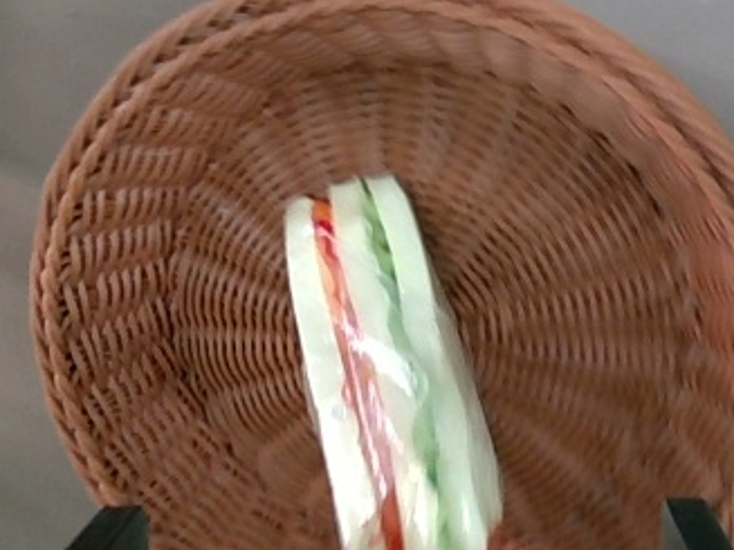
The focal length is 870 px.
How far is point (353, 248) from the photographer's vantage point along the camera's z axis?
323 millimetres

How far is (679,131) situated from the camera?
0.908ft

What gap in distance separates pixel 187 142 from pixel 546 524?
22.3 cm

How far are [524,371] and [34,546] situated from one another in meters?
0.280

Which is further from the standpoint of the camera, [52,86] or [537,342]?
[52,86]

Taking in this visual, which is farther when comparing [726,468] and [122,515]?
[726,468]

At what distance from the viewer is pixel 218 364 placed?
0.401m

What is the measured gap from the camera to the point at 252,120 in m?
0.361

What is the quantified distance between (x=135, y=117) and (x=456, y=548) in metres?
0.191

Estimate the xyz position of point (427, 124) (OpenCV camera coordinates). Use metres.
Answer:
(0.024, -0.060, 0.342)

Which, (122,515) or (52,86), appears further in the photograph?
(52,86)

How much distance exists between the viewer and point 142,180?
14.12 inches

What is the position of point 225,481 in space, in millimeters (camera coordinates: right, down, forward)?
(-62, 92, 412)

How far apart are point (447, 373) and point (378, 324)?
30 mm

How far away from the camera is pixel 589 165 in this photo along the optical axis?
33.1 centimetres

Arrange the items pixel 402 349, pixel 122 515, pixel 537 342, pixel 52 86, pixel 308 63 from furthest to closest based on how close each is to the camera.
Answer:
1. pixel 52 86
2. pixel 537 342
3. pixel 308 63
4. pixel 402 349
5. pixel 122 515

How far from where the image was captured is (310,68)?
0.338 metres

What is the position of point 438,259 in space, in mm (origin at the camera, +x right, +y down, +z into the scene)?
(30, -7, 357)

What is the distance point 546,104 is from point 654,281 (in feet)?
0.273

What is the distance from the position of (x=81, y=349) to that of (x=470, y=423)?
0.170m

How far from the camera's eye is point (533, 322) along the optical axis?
0.356 meters

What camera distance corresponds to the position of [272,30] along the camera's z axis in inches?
11.79

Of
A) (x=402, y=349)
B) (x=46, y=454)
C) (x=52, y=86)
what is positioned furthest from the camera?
(x=46, y=454)
